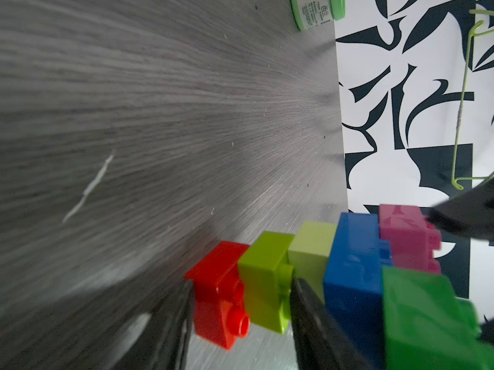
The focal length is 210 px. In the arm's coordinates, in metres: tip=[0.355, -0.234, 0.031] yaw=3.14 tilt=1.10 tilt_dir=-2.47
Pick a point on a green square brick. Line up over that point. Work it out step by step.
Green square brick: at (445, 336)
Spot straight below the gripper: (233, 295)
Offset right in the image ≈ -0.007 m (measured parallel to the ground, though from here the point appears right of the landing spot)
Offset up in the image ≈ 0.007 m (measured parallel to the ground, though from here the point appears below the landing spot)
Image right, in the arm's axes = (cos(yaw), sin(yaw)) = (cos(3.14), sin(3.14)) = (-1.000, 0.002)
Image up, in the arm's axes = (-sin(yaw), cos(yaw)) = (-0.002, -1.000)
Move = offset right * image right + offset up * image up = -0.007 * (-1.000, 0.002) + 0.007 * (-0.002, -1.000) = (0.007, -0.007) m
New position = tip + move = (0.355, -0.234) + (0.007, -0.007) = (0.362, -0.241) m
Distance to move = sqrt(0.007^2 + (-0.007)^2) = 0.010 m
Lined up to begin with (within 0.02 m)? 0.010 < 0.02, so yes
